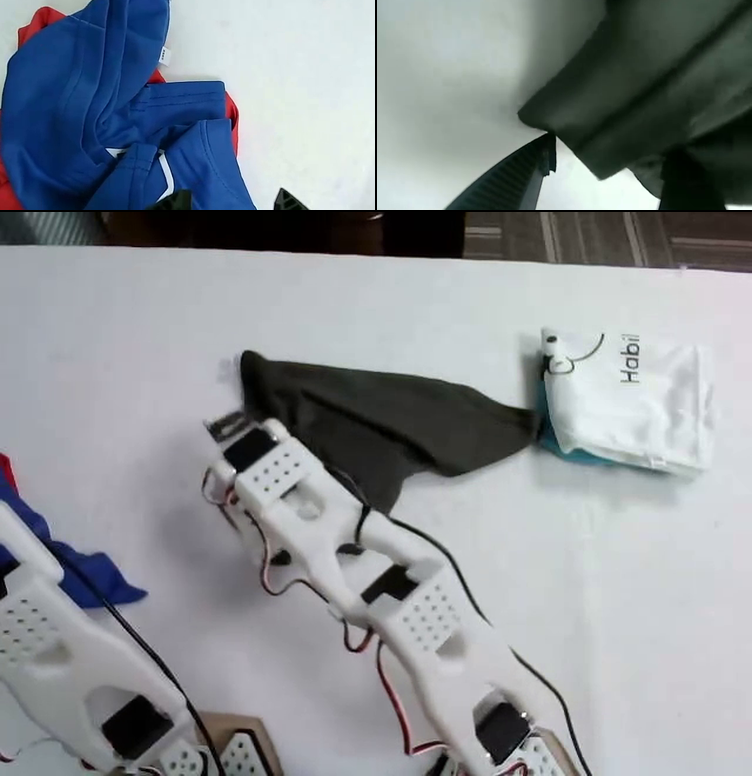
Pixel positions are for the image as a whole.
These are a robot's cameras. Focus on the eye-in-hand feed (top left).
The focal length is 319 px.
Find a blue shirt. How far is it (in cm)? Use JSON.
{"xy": [88, 92], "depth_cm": 20.0}
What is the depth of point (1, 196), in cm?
21.3
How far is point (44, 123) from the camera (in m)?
0.195
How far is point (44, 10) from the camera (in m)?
0.225
